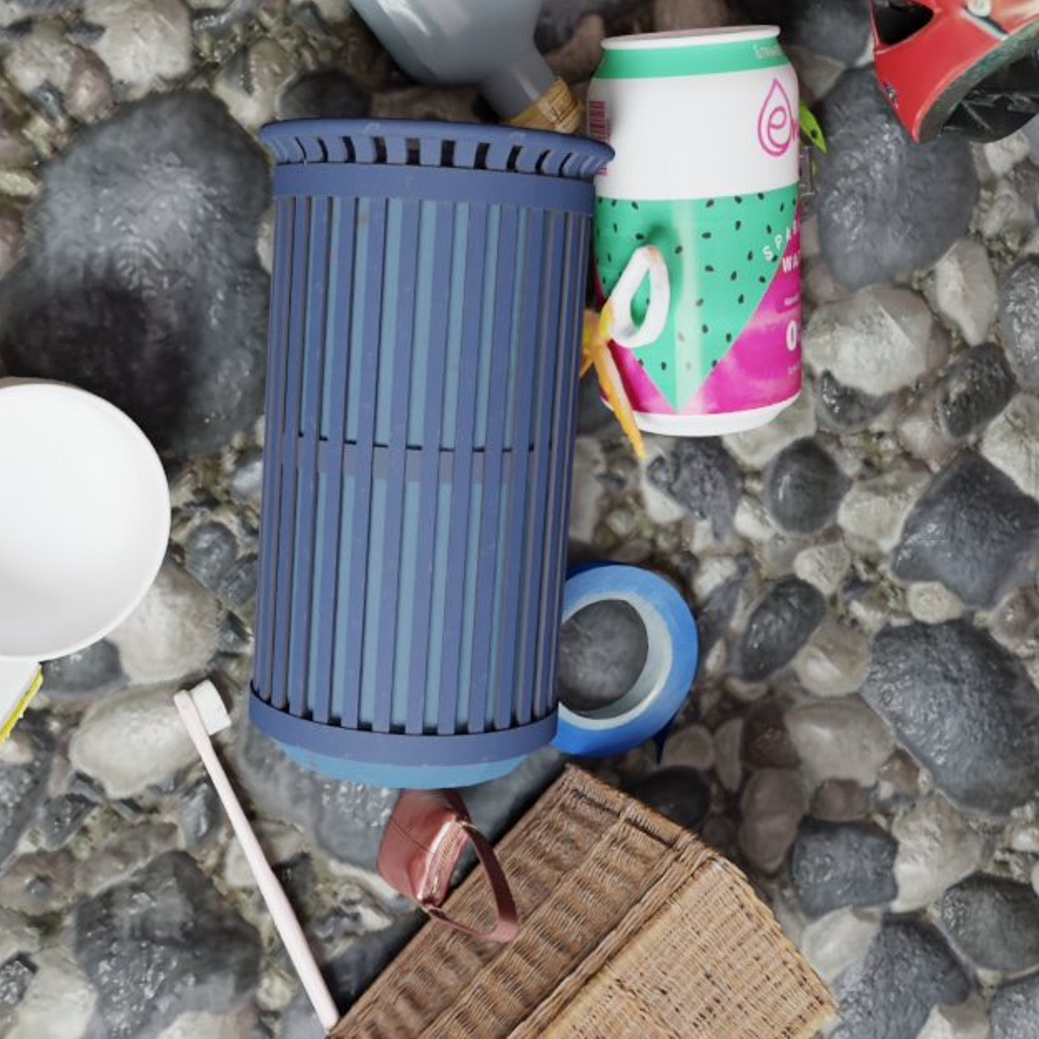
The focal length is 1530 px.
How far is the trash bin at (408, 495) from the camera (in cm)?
61.6
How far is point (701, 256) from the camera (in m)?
0.615
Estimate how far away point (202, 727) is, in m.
0.668
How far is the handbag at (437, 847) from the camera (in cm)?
64.7
